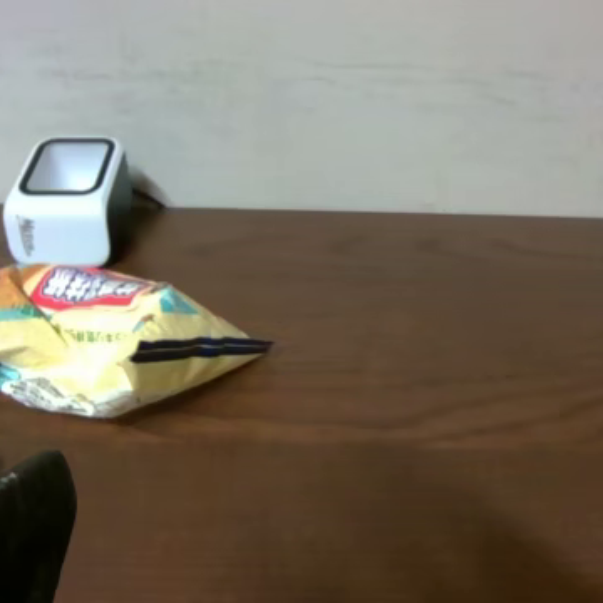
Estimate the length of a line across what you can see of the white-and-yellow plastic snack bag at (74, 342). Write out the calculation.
Real size ~ 9.5 cm
Endpoints: (65, 413), (85, 268)
Size in pixels = sqrt((85 - 65)**2 + (413 - 268)**2) = 146 px
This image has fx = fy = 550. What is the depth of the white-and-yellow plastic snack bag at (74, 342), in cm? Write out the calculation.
Depth = focal length * real size / size in pixels = 550 * 9.5 / 146 = 35.8 cm
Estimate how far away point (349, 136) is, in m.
0.572
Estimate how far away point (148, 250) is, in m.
0.531
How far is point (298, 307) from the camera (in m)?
0.446
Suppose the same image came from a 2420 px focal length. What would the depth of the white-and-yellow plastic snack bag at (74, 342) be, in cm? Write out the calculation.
Depth = focal length * real size / size in pixels = 2420 * 9.5 / 146 = 157.5 cm
